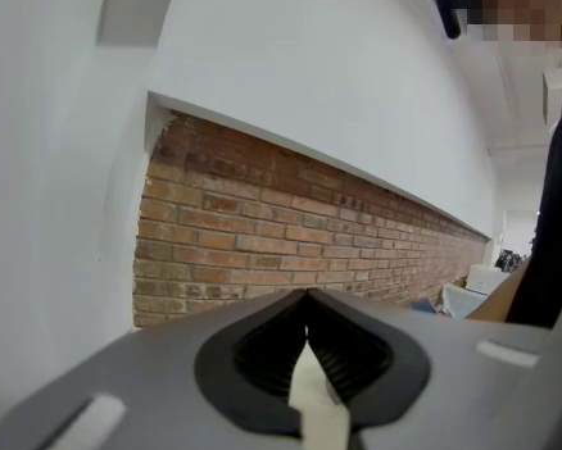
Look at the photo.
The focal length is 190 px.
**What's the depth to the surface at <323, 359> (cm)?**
10.0 cm

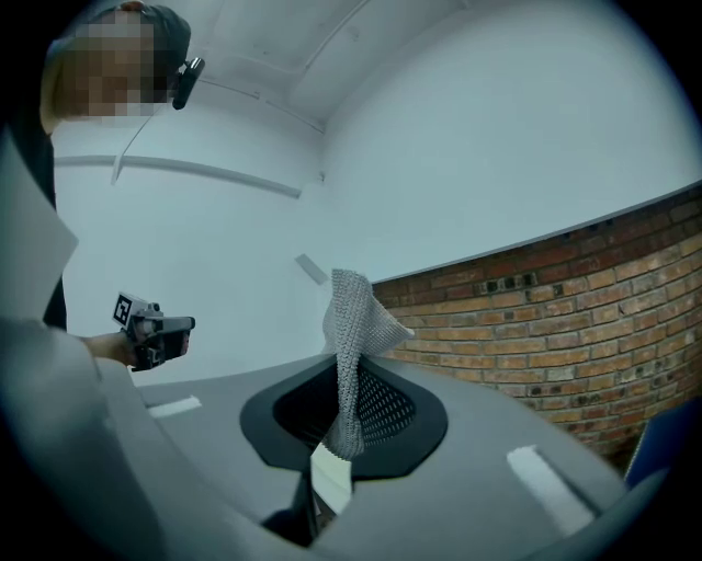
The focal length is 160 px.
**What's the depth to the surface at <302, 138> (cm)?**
113.3 cm

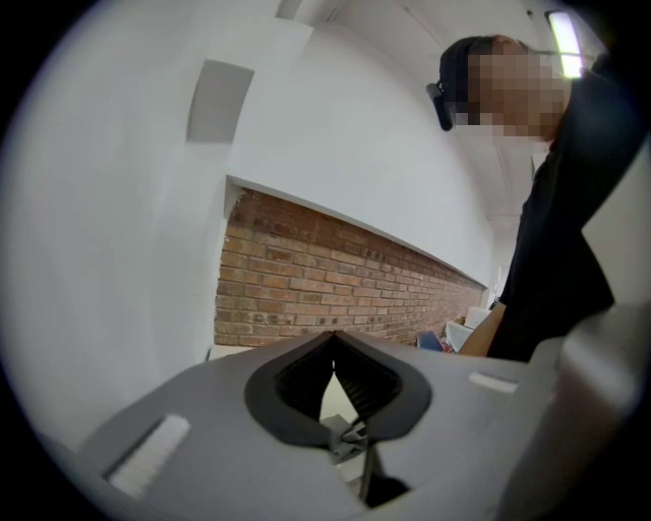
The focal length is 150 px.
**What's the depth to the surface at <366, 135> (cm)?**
61.5 cm

